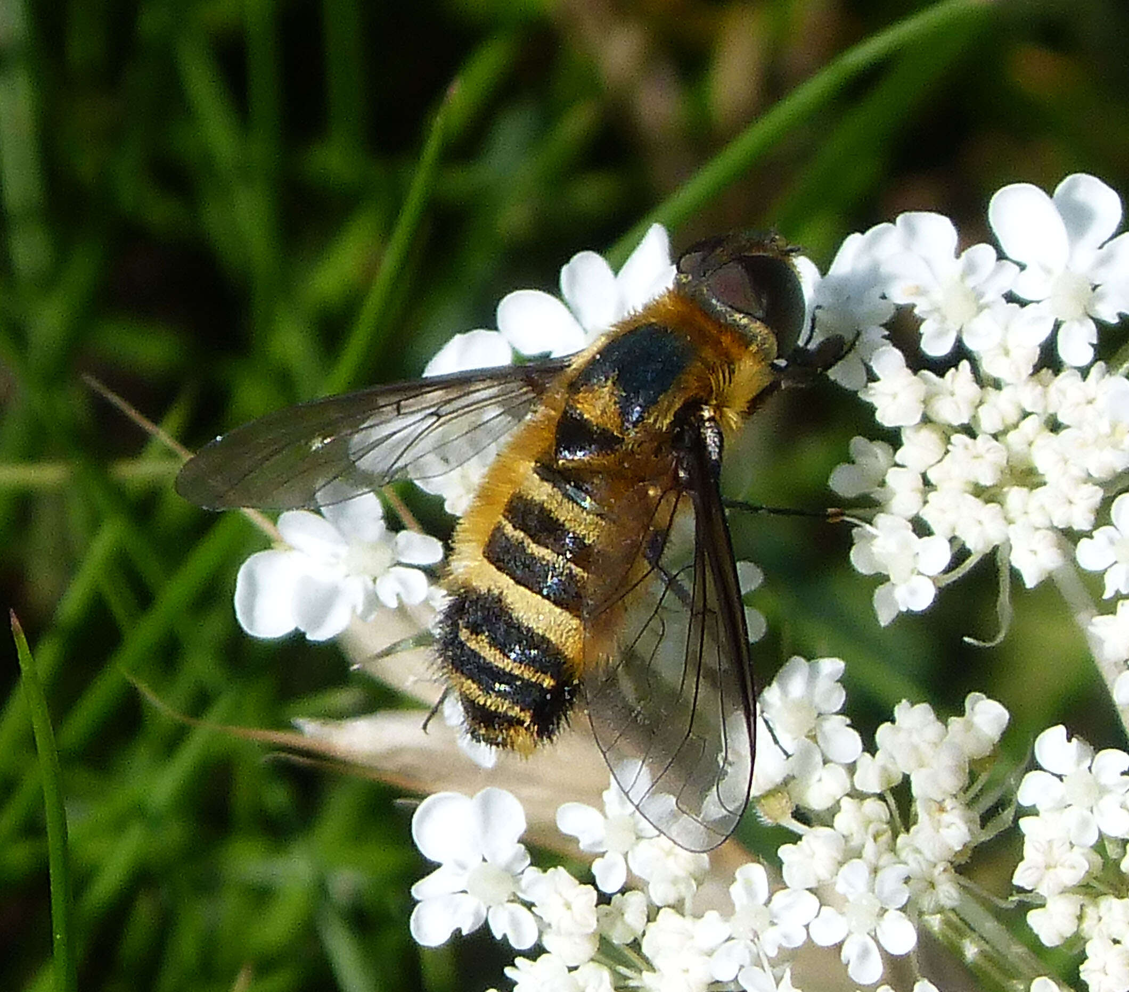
Quick one: depth of the green grass blade at x=391, y=264?
2.5 inches.
Find the true width of the bee fly.
0.4 inches.
Taking depth into account, what's the distance between the green grass blade at x=391, y=264 and the bee fly at x=578, y=527?
0.5 inches.
